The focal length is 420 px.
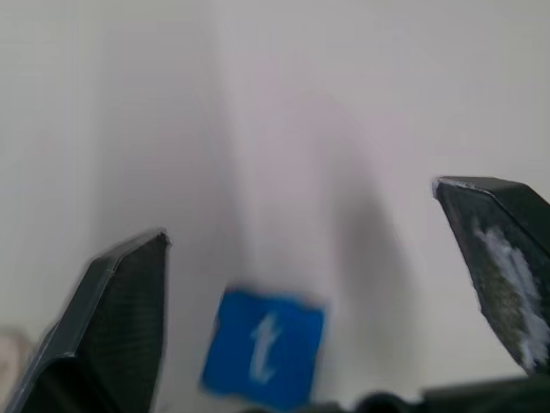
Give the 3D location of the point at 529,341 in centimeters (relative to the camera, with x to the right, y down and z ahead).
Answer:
(4.2, 2.3, 7.1)

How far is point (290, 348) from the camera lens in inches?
4.68

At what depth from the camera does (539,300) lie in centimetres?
6.7

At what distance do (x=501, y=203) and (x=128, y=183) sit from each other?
0.365ft

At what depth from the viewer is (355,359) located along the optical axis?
119 mm

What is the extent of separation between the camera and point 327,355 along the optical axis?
119 mm

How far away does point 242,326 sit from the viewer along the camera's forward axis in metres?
0.120

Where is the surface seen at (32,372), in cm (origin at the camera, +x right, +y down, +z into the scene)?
(-3.6, 2.4, 5.9)

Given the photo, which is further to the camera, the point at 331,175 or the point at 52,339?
the point at 331,175

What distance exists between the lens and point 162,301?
9.2 centimetres

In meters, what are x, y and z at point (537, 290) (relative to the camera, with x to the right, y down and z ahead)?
(0.041, 0.013, 0.067)

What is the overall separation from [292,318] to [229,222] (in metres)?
0.036

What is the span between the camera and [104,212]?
135 mm

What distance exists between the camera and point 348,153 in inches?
5.80

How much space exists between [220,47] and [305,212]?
7.5cm

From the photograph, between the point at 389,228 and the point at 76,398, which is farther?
the point at 389,228

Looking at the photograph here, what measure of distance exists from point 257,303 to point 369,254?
0.126 ft

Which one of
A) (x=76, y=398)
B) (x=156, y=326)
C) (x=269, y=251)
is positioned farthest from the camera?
(x=269, y=251)

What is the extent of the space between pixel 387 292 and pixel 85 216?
0.326 ft

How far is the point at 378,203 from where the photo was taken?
14.0 cm

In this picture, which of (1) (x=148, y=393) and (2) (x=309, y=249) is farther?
(2) (x=309, y=249)

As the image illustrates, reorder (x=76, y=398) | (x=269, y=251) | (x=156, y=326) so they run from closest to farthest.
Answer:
1. (x=76, y=398)
2. (x=156, y=326)
3. (x=269, y=251)
